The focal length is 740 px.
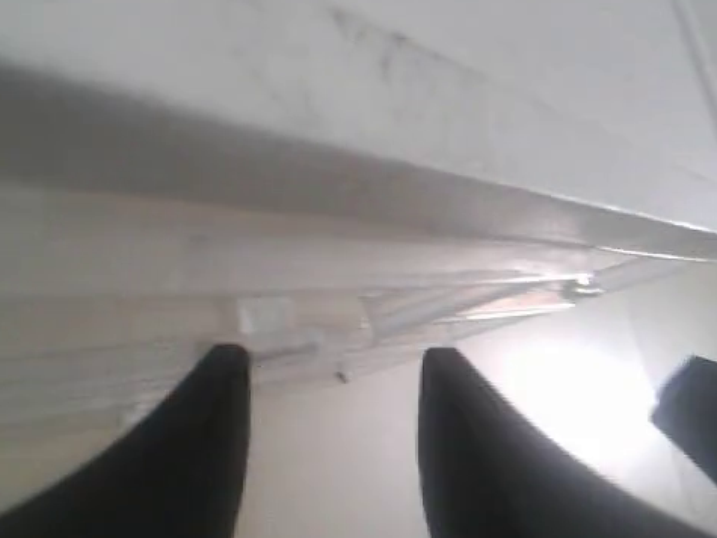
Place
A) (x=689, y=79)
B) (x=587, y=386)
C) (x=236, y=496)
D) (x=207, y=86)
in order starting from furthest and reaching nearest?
(x=587, y=386) → (x=689, y=79) → (x=236, y=496) → (x=207, y=86)

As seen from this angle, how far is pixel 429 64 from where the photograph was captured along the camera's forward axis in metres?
0.100

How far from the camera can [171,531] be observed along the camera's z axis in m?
0.068

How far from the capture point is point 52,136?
0.214 ft

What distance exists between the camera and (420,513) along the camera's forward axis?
1.475ft

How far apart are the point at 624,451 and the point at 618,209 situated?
24.23 inches

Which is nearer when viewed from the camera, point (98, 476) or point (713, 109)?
point (98, 476)

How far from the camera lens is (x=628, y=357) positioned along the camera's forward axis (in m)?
0.792

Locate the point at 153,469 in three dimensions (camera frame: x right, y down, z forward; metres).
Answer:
(-0.021, 0.021, 0.078)

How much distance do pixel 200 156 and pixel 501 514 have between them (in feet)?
0.154

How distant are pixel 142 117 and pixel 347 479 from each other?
1.222ft

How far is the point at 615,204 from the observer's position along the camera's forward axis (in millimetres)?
147

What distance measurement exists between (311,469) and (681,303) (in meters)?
0.756

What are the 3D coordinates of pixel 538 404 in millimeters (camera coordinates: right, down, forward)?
(146, 109, 611)

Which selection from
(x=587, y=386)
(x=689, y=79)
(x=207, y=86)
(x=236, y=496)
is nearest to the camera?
(x=207, y=86)

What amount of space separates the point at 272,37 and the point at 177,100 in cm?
1.5

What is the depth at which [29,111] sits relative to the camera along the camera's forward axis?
0.200 ft

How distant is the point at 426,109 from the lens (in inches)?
3.78

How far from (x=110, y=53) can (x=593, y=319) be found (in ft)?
2.459

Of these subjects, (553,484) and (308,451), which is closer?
(553,484)

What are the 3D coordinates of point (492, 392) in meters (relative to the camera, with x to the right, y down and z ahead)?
(0.018, 0.016, 0.100)

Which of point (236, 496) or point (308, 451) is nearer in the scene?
point (236, 496)

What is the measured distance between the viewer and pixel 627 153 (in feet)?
0.537
